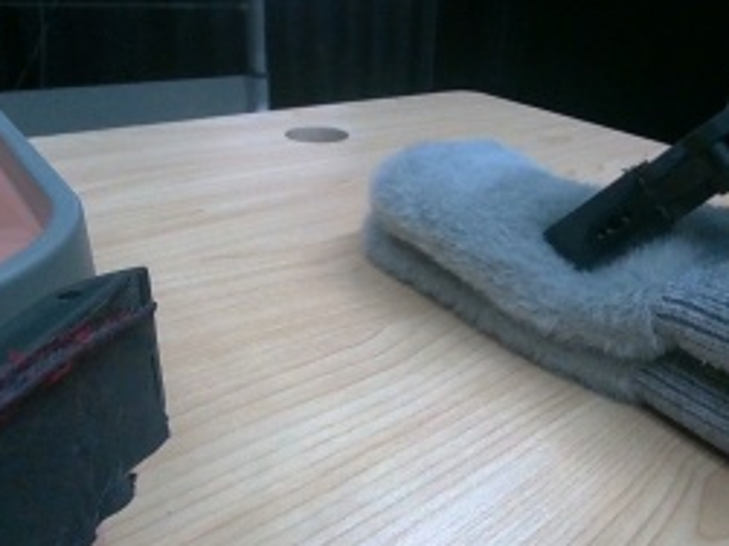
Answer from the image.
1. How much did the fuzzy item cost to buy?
The photo can't tell us what it cost.
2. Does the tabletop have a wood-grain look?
Yes, the tabletop has a light wood-grain pattern.
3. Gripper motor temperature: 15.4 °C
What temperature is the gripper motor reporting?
15.4 °C
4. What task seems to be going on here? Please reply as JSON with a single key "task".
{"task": "handling a fluffy grey item on a table with a gripper"}
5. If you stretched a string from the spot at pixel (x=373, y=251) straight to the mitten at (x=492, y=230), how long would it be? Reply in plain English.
They're about 0.077 meters apart.
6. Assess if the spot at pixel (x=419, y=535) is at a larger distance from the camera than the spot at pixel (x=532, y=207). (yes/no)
No
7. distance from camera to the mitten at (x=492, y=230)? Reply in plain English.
It's roughly 0.237 meters from the lens.
